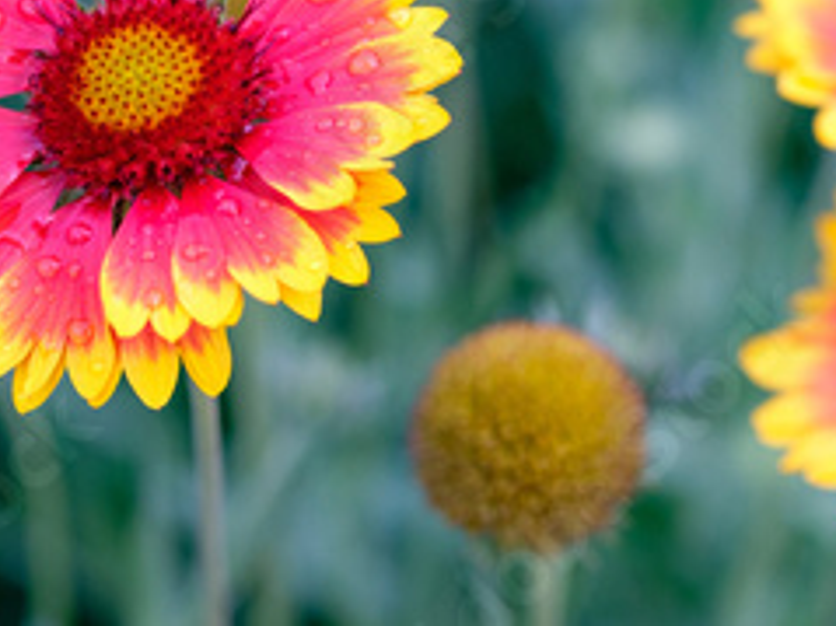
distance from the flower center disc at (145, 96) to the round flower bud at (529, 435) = 59 millimeters.
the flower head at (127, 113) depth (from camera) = 300 millimeters.
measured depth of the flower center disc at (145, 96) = 301 millimeters.
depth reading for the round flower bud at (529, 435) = 318 millimeters.
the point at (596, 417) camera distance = 320 millimeters.
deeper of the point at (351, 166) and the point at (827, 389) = The point at (827, 389).
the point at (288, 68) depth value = 305 millimeters.
